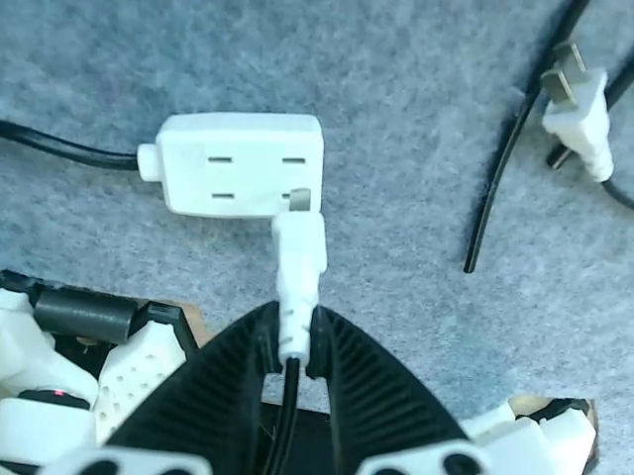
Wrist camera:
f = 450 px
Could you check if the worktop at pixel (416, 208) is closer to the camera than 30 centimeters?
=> yes
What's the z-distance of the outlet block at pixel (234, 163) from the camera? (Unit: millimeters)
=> 133 millimeters or so.
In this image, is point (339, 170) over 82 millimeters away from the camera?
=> yes
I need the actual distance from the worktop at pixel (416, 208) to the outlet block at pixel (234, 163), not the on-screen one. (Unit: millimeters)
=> About 72 millimeters, straight-line.
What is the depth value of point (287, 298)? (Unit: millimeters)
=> 122 millimeters from the camera.
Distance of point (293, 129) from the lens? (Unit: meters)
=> Approximately 0.132 meters.
